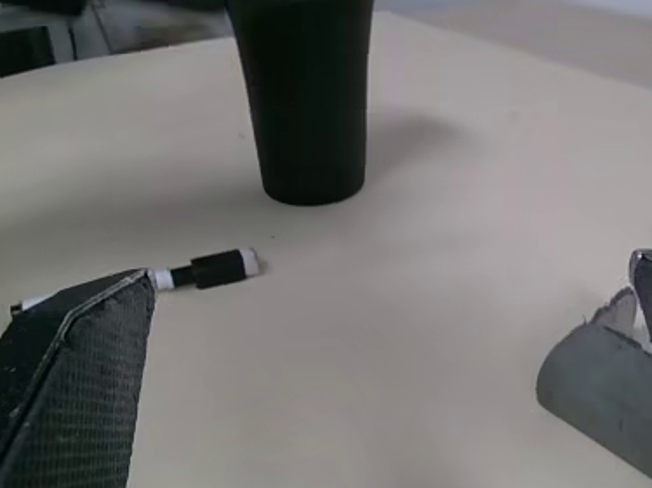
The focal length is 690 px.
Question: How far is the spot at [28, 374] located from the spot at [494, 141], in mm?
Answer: 423 mm

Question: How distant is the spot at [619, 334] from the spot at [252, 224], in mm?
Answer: 214 mm

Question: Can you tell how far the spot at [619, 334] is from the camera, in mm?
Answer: 221 mm

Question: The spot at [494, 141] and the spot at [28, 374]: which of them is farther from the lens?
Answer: the spot at [494, 141]

